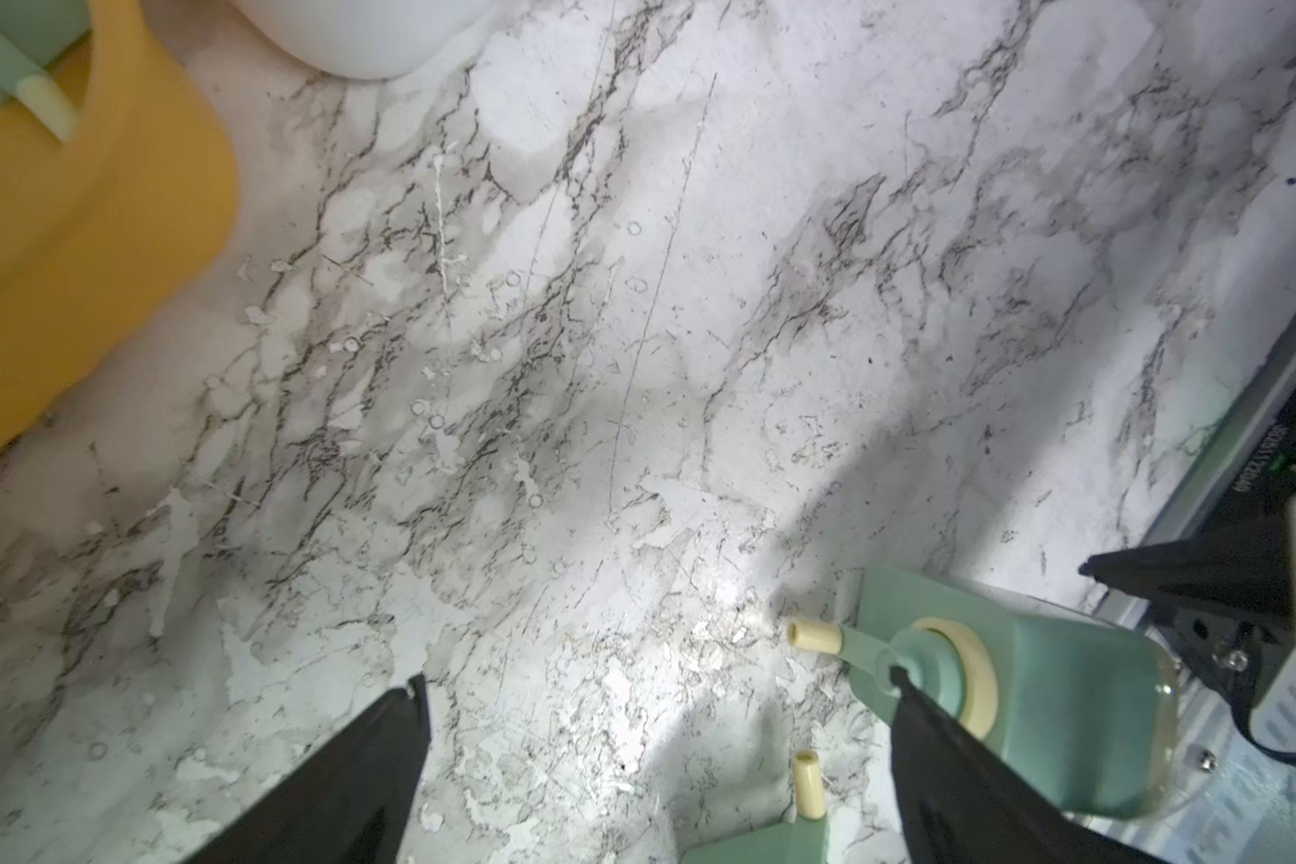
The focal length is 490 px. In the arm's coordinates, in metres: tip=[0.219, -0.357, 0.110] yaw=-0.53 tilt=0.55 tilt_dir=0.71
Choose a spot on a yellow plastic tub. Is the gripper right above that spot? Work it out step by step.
Yellow plastic tub: at (75, 229)
Going straight down, the gripper lands at: (596, 585)
Error right in the image ≈ -0.133 m
Error up in the image ≈ 0.100 m
Image right, in the arm's axes = (cos(yaw), sin(yaw)) = (cos(-0.53), sin(-0.53)) = (0.863, -0.506)
Image up, in the arm's axes = (-sin(yaw), cos(yaw)) = (0.506, 0.863)
Move = error right × image right + error up × image up = -0.133 × (0.863, -0.506) + 0.100 × (0.506, 0.863) = (-0.064, 0.154) m
Goal = tip + move = (0.219, -0.357) + (-0.064, 0.154) = (0.155, -0.203) m
Distance to move = √((-0.064)² + 0.154²) = 0.167 m
Lined up (within 0.02 m)? 0.167 ≥ 0.02, so no
